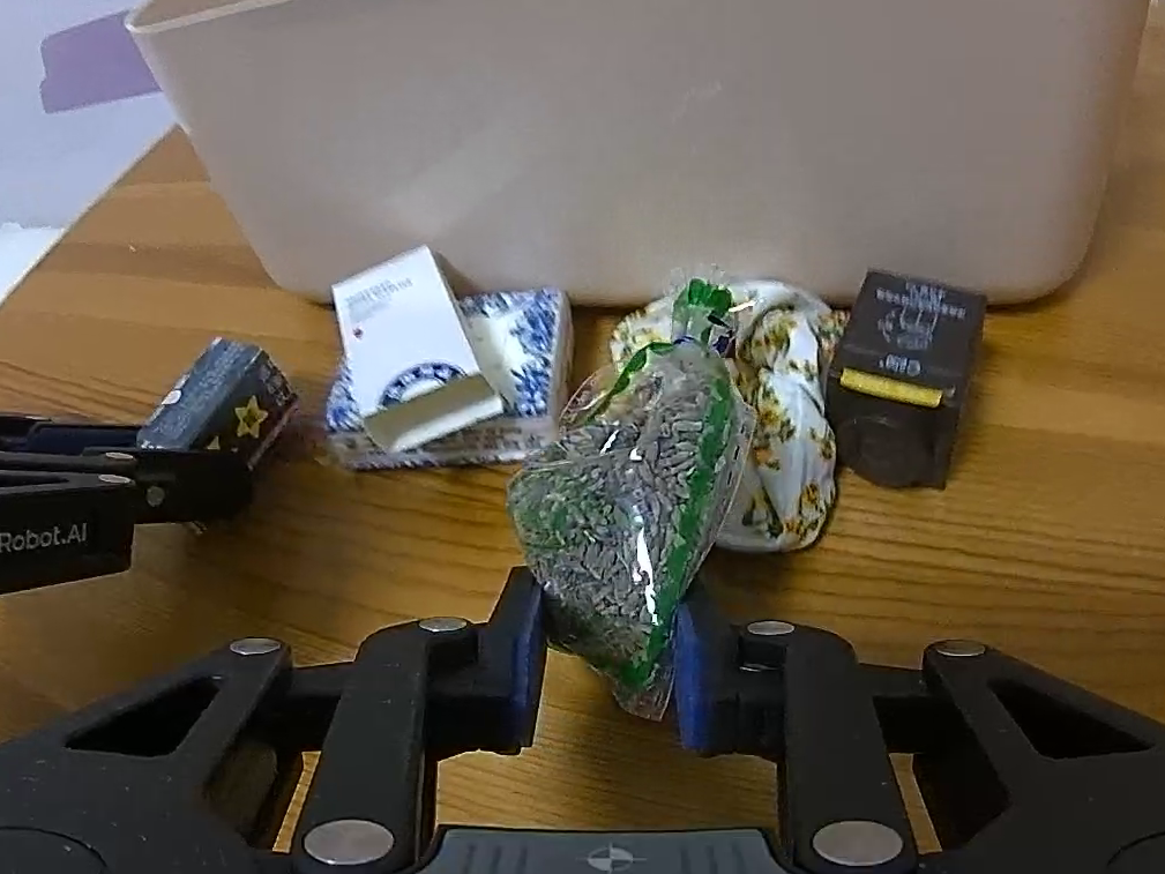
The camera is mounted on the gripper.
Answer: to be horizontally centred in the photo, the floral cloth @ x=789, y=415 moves left.
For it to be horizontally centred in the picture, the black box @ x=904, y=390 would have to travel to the left.
